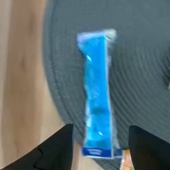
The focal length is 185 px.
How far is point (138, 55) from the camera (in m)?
0.216
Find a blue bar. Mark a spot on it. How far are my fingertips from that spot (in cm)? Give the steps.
Where the fingertips would meet: pixel (105, 134), depth ≈ 11.0 cm
Blue bar: pixel (97, 92), depth ≈ 18.9 cm
Forward = object depth − fingertip depth = 18.9 − 11.0 = 7.9 cm
Right of the fingertips ≈ -0.1 cm
Down from the fingertips ≈ -2.9 cm
Total distance = √(forward² + right² + down²) = √(7.9² + (-0.1)² + (-2.9)²) = 8.4 cm
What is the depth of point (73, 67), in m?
0.211
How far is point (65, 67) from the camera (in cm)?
21.0
